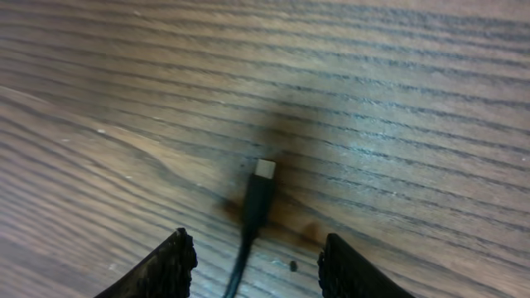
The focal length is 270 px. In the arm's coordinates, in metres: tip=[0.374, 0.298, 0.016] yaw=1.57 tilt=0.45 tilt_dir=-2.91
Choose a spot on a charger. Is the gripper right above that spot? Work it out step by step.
Charger: at (261, 197)
Spot straight below the gripper: (268, 227)
Gap right in the image ≈ -0.003 m
Gap up in the image ≈ 0.014 m
Image right, in the arm's axes = (cos(yaw), sin(yaw)) = (cos(1.57), sin(1.57)) = (0.001, 1.000)
Image up, in the arm's axes = (-sin(yaw), cos(yaw)) = (-1.000, 0.001)
Move = gap right × image right + gap up × image up = -0.003 × (0.001, 1.000) + 0.014 × (-1.000, 0.001) = (-0.014, -0.003) m
Goal = tip + move = (0.374, 0.298) + (-0.014, -0.003) = (0.360, 0.295) m
Distance to move = √((-0.014)² + (-0.003)²) = 0.014 m
Lined up (within 0.02 m)? 0.014 < 0.02, so yes
